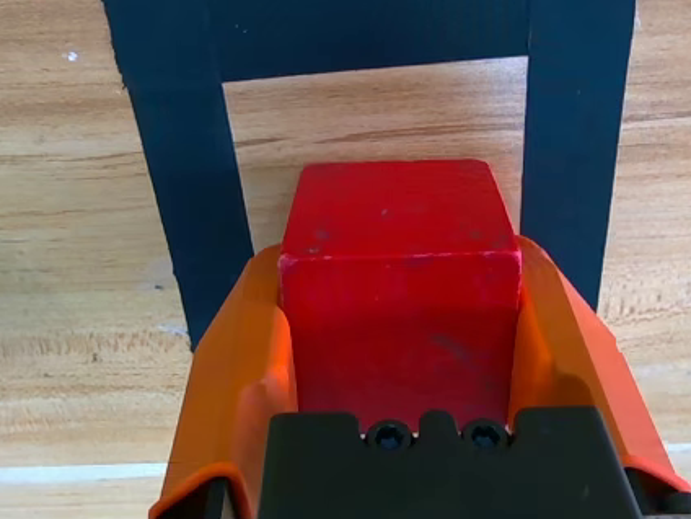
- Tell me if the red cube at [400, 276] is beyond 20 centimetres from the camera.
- No
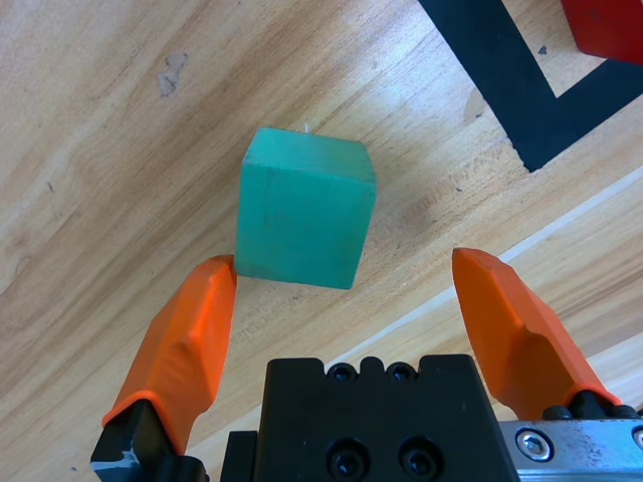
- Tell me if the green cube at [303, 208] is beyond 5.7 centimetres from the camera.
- Yes
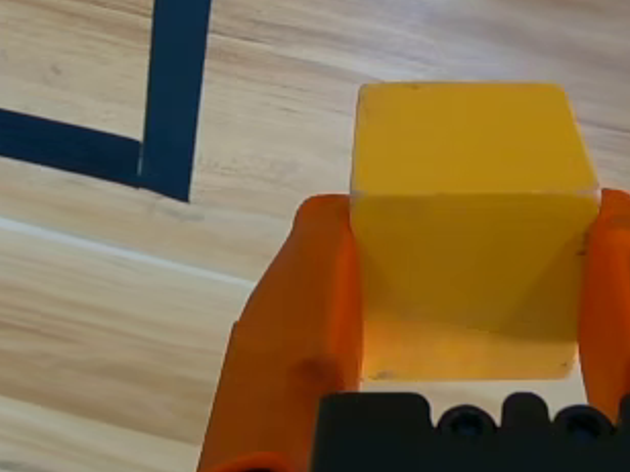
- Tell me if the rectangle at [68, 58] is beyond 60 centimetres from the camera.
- No
